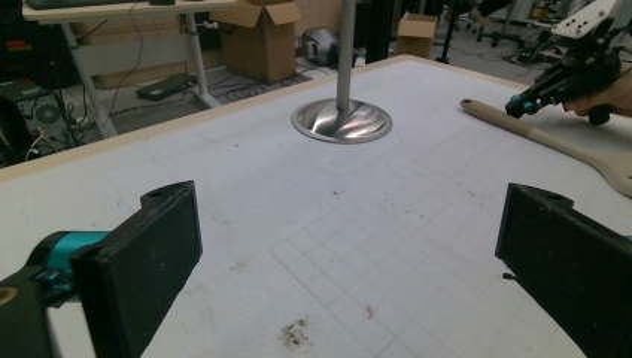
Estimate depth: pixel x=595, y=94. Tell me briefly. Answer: About 43.6 cm from the camera.
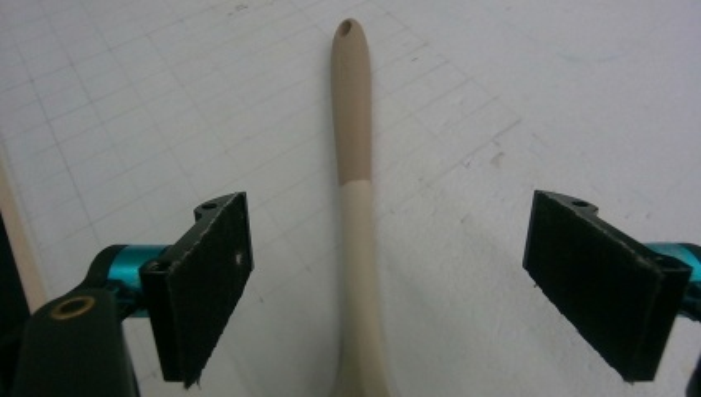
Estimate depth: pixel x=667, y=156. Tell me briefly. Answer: About 18.8 cm from the camera.
